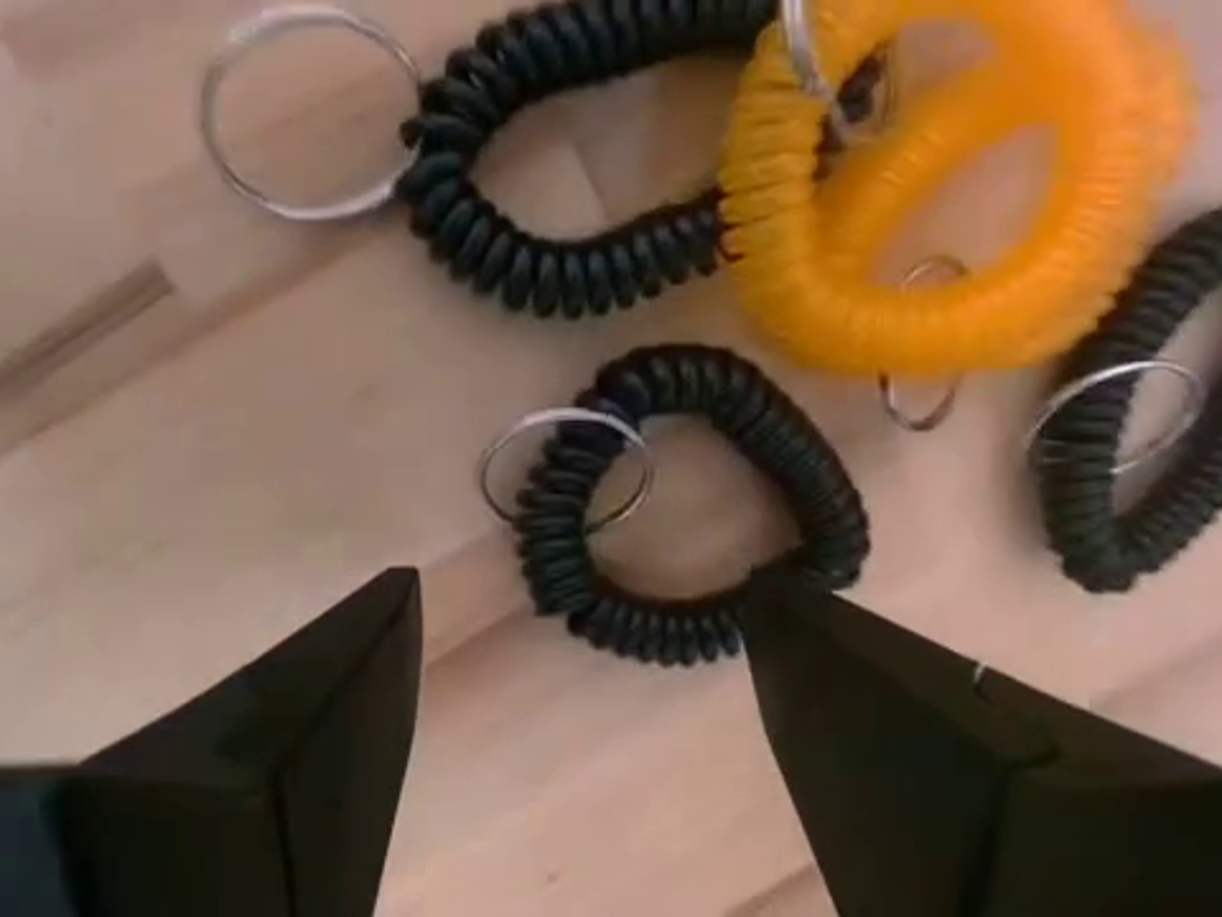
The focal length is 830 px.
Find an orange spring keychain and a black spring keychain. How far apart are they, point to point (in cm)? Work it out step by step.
Orange spring keychain: at (1080, 75), depth ≈ 9.5 cm
Black spring keychain: at (691, 380), depth ≈ 11.1 cm
Offset in the image plane ≈ 5.4 cm
Depth offset = 11.1 - 9.5 = 1.6 cm
Total distance = √(offset in the image plane² + depth offset²) = √(5.4² + 1.6²) = 5.6 cm
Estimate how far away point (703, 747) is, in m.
0.142
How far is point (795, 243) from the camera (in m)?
0.098
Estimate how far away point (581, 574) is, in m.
0.118
